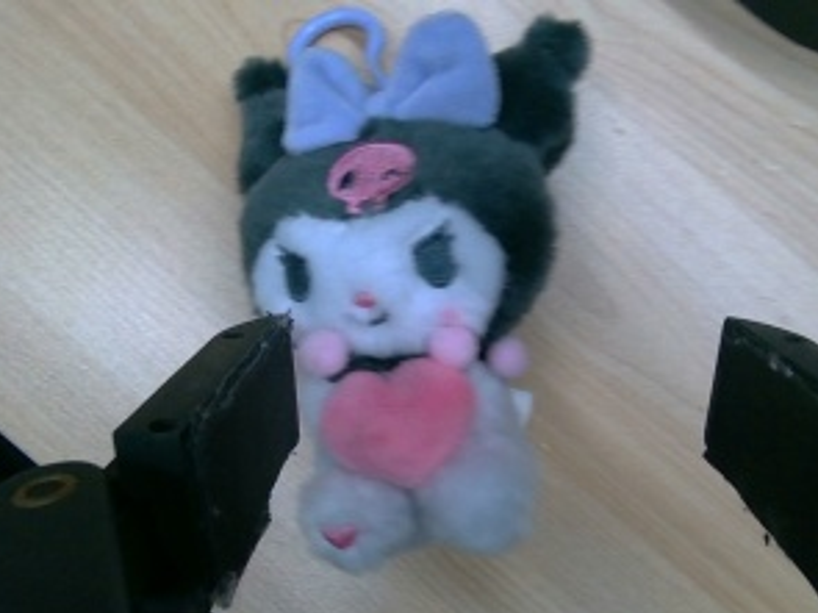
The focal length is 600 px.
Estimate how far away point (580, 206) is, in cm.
17.1
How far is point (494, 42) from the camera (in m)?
0.174
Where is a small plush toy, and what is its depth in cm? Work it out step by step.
Position in the image: (395, 162)
Edges: (252, 285), (532, 297)
Size in pixels = sqrt((532 - 252)**2 + (297 - 285)**2) = 280 px
Actual size ~ 6.1 cm
Depth = focal length * actual size / size in pixels = 600 * 6.1 / 280 = 13.1 cm
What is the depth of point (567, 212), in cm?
17.1
